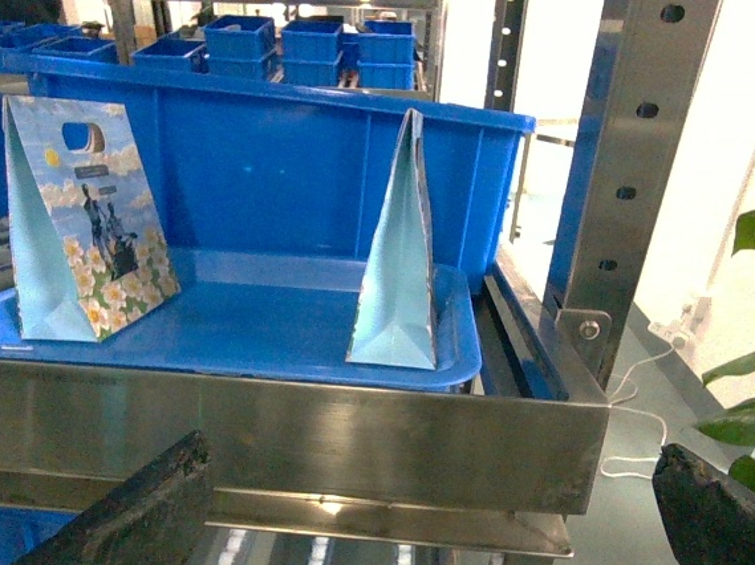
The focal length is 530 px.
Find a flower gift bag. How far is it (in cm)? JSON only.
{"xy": [93, 271], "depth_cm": 36.5}
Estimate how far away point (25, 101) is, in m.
0.324
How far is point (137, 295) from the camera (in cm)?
41.2
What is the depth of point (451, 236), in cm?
51.2
